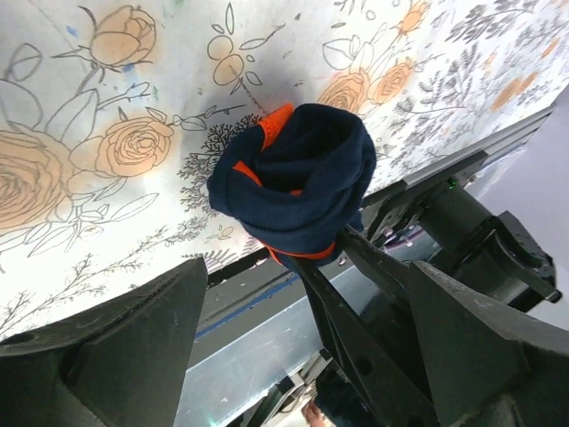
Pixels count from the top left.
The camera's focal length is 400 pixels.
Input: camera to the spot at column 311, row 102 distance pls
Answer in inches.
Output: 7.3 in
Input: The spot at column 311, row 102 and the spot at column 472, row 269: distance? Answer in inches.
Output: 10.9 in
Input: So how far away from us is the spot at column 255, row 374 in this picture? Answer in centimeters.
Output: 54.4 cm
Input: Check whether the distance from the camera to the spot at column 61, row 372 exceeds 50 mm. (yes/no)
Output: Yes
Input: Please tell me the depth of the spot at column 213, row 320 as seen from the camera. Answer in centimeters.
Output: 30.5 cm
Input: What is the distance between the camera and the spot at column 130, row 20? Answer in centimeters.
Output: 11.0 cm
